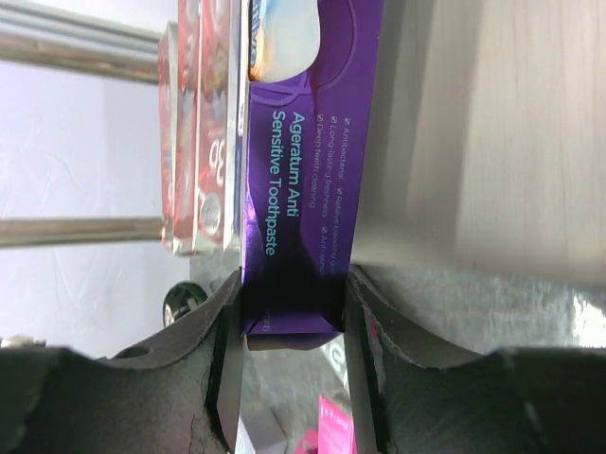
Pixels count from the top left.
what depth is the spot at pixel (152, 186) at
0.69 m
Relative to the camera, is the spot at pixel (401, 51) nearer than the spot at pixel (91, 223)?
yes
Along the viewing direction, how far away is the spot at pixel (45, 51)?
0.32 m
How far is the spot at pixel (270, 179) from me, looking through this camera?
0.11 m
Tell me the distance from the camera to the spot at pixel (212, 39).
0.23 m
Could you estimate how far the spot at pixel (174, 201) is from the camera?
0.31 m
